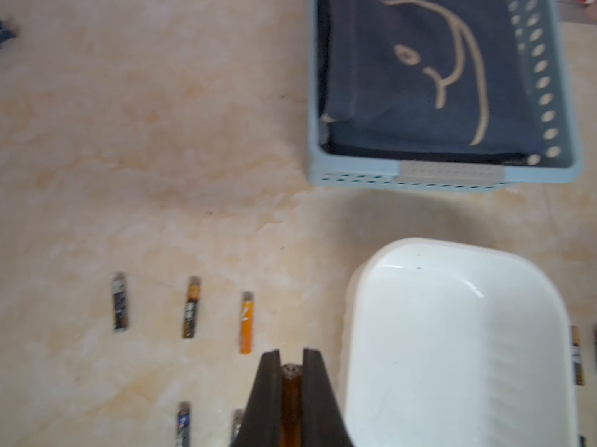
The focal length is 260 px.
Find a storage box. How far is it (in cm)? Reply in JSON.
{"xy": [454, 350], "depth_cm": 24.6}
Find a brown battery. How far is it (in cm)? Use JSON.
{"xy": [291, 390], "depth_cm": 7.7}
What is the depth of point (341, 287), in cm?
25.0
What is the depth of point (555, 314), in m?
0.195
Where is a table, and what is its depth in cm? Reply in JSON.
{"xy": [116, 191], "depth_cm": 25.1}
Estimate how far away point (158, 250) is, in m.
0.244
